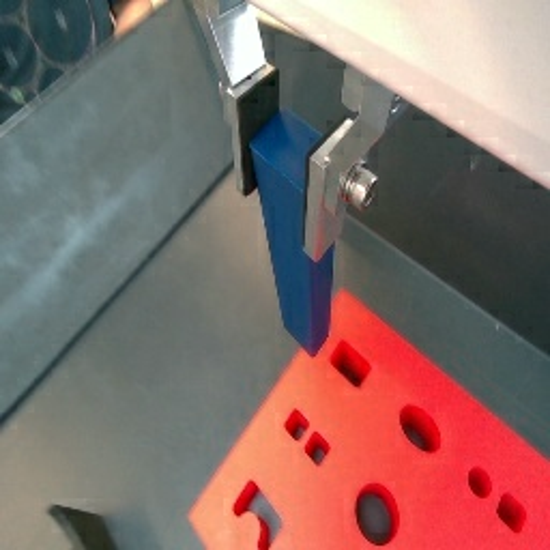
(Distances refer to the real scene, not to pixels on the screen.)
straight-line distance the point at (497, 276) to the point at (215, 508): 33.8 cm
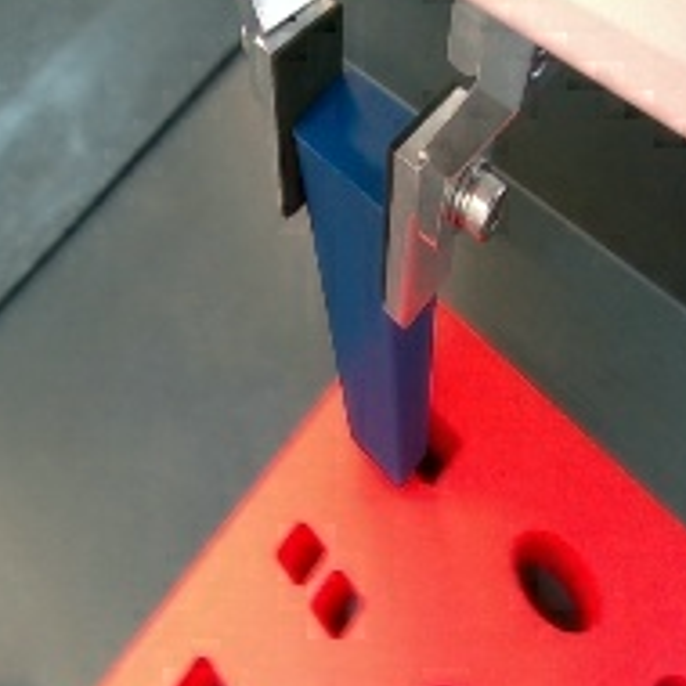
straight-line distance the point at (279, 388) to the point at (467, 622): 16.0 cm
